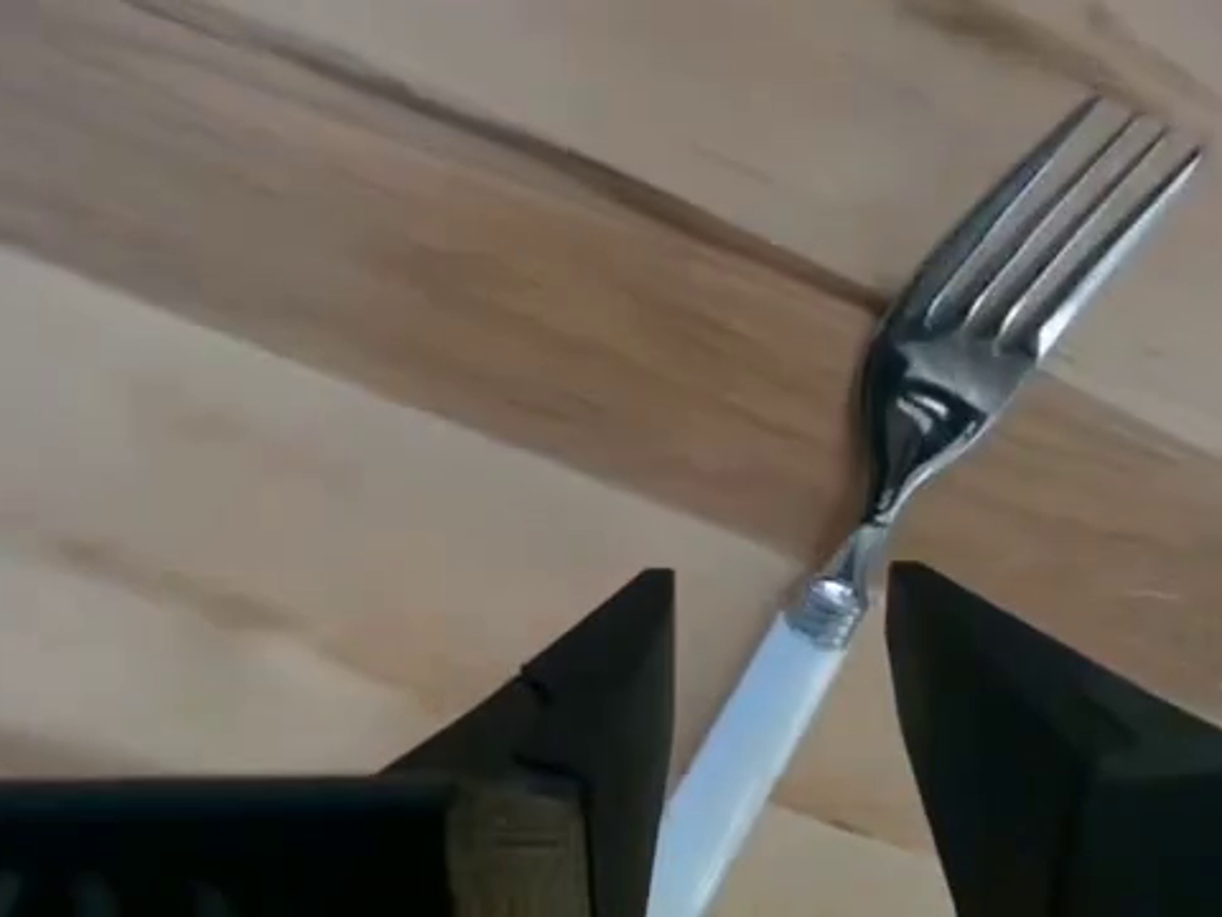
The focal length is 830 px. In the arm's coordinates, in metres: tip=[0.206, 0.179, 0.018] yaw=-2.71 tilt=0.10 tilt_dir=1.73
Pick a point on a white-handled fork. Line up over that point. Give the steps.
White-handled fork: at (945, 447)
Spot straight below the gripper: (775, 506)
Offset right in the picture: about 0.025 m
Offset up in the picture: about 0.012 m
Picture right, in the arm's axes = (cos(yaw), sin(yaw)) = (cos(-2.71), sin(-2.71)) = (-0.908, -0.418)
Picture up, in the arm's axes = (-sin(yaw), cos(yaw)) = (0.418, -0.908)
Move = offset right * picture right + offset up * picture up = 0.025 * (-0.908, -0.418) + 0.012 * (0.418, -0.908) = (-0.018, -0.021) m
Goal = tip + move = (0.206, 0.179) + (-0.018, -0.021) = (0.188, 0.158) m
Distance to move = sqrt((-0.018)^2 + (-0.021)^2) = 0.028 m
Lined up before moving (within 0.02 m)? 0.028 >= 0.02, so no
